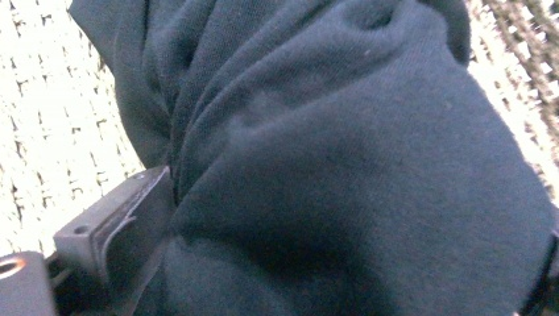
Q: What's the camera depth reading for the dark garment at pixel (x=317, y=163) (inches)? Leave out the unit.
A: 2.1
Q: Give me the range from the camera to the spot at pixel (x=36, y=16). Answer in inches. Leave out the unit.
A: 4.7
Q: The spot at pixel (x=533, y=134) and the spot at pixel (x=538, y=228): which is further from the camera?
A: spot at pixel (x=533, y=134)
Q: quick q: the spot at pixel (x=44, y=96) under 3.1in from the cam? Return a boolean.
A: false
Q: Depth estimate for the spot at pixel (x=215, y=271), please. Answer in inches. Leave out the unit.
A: 2.4
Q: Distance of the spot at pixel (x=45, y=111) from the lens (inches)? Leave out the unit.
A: 4.5
